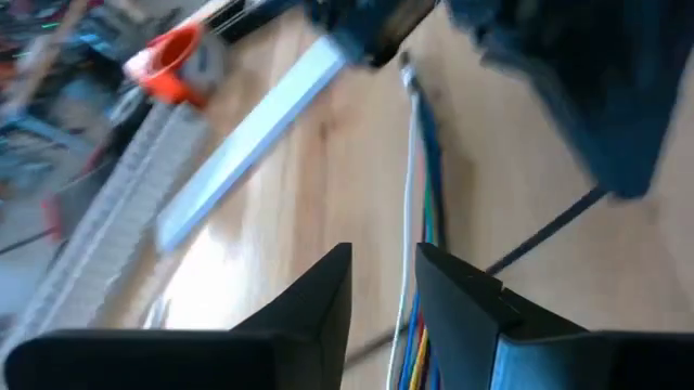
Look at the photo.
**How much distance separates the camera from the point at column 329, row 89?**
319 millimetres

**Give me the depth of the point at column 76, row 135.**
3218 millimetres

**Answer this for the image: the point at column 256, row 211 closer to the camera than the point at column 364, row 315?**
no

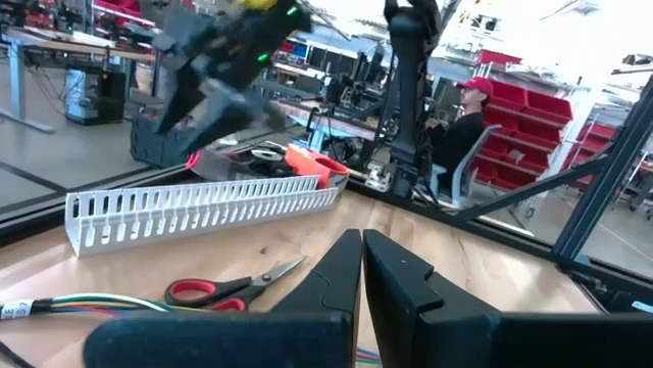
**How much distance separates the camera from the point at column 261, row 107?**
316 millimetres

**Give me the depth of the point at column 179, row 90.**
338 millimetres

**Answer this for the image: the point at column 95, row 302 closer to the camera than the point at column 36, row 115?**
yes

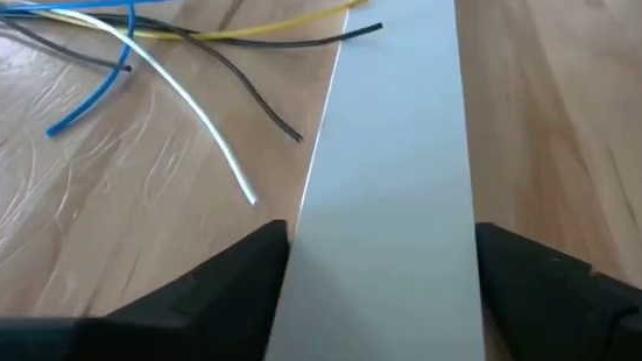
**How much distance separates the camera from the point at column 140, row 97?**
123 millimetres

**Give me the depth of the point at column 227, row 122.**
117 millimetres

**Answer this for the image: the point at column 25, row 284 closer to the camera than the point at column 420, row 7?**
yes

